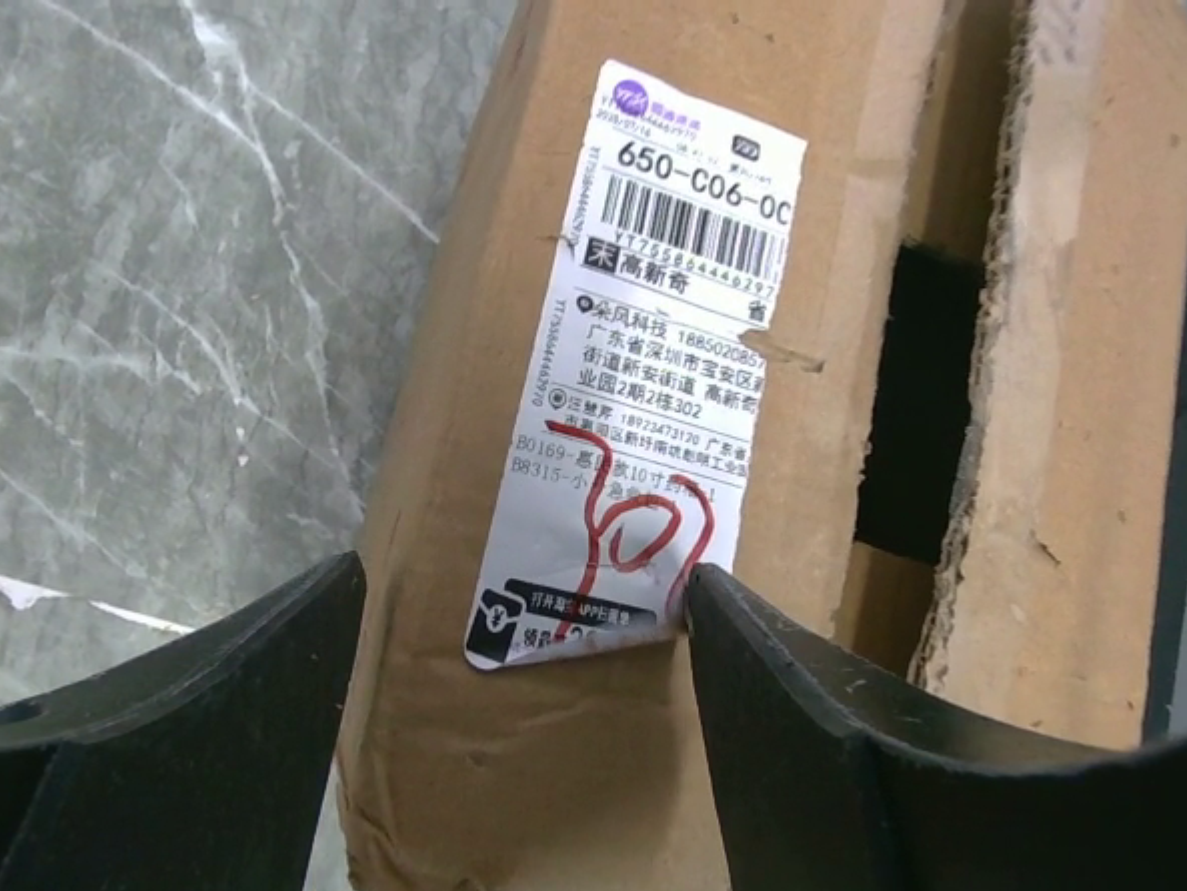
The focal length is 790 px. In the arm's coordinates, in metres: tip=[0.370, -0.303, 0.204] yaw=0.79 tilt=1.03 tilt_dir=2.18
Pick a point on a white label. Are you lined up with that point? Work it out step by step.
White label: pixel (625, 479)
Going straight down, the gripper lands at: (522, 578)
Offset right in the image ≈ 0.019 m
Offset up in the image ≈ 0.019 m
Image right, in the arm's axes = (cos(yaw), sin(yaw)) = (cos(0.79), sin(0.79)) = (0.704, 0.710)
Image up, in the arm's axes = (-sin(yaw), cos(yaw)) = (-0.710, 0.704)
Move = offset right × image right + offset up × image up = 0.019 × (0.704, 0.710) + 0.019 × (-0.710, 0.704) = (0.000, 0.027) m
New position = tip + move = (0.370, -0.303) + (0.000, 0.027) = (0.370, -0.276) m
Length of the move = √(0.000² + 0.027²) = 0.027 m
Lined up (within 0.02 m)? 0.027 ≥ 0.02, so no
